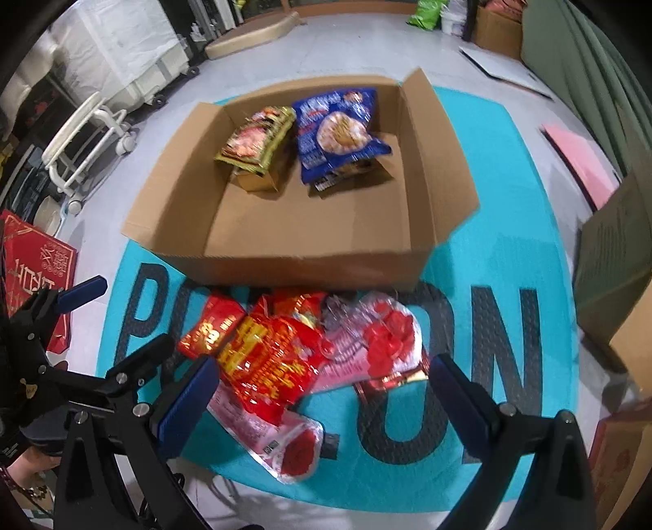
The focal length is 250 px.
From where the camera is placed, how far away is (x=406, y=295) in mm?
222

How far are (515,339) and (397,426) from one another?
0.140 m

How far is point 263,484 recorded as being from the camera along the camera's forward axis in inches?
6.90

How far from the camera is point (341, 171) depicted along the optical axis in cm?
24.7

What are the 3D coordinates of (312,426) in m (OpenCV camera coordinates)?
(-0.010, 0.124, 0.189)

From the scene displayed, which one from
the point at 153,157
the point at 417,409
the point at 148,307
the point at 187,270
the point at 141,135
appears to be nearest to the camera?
the point at 417,409

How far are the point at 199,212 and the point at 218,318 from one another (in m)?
0.124

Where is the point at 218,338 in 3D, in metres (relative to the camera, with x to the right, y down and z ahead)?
(-0.101, 0.055, 0.220)

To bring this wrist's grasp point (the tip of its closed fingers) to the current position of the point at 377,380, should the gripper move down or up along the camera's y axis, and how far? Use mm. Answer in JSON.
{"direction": "down", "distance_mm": 45}

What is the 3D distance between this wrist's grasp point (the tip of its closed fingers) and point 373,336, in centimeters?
5.9

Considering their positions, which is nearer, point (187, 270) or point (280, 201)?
point (187, 270)

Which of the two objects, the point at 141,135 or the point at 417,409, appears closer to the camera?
the point at 417,409

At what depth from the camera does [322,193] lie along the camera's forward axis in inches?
10.60

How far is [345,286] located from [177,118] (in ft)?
2.132

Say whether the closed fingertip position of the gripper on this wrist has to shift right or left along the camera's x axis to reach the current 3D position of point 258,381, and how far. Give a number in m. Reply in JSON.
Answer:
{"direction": "left", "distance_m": 0.052}

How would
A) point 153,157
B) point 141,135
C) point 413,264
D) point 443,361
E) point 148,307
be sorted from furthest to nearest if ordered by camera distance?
point 141,135
point 153,157
point 148,307
point 413,264
point 443,361

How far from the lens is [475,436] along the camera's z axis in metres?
0.061

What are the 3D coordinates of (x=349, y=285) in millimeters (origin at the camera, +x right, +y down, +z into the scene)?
(21, 4, 208)

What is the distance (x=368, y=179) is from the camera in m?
0.266

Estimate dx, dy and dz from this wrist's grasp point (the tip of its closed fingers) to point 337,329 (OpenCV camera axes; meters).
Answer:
(0.010, 0.004, 0.076)

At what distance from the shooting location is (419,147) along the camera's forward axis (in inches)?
6.81

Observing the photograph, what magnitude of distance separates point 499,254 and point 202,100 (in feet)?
2.432

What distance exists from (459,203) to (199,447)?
31.2 centimetres

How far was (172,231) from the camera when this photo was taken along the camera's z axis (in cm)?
21.2

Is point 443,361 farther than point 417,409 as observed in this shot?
No

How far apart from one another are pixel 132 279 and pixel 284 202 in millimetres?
249

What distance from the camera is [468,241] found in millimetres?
230
